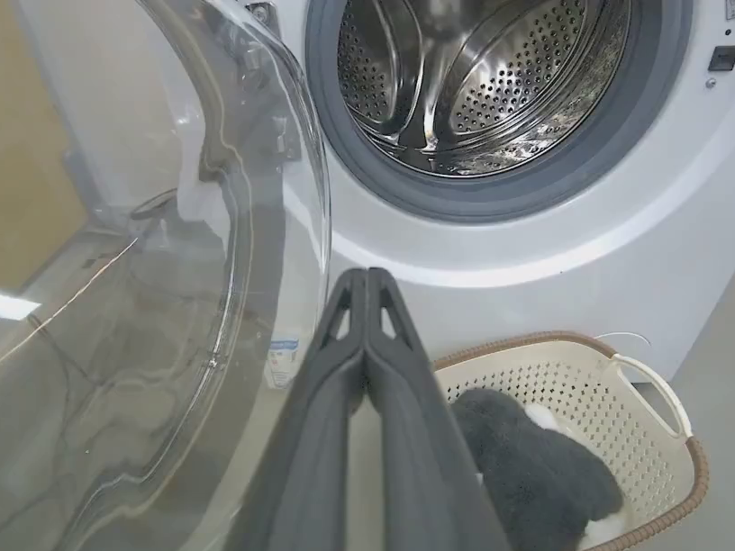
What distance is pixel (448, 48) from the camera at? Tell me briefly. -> I'd say 721 mm.
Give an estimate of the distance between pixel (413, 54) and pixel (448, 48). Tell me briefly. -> Straight line: 58 mm.
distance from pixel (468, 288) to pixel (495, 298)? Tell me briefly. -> I get 38 mm.
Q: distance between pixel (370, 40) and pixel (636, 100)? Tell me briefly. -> Looks like 467 mm.
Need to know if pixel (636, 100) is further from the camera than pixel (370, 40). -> no
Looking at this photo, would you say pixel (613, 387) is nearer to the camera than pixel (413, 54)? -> yes
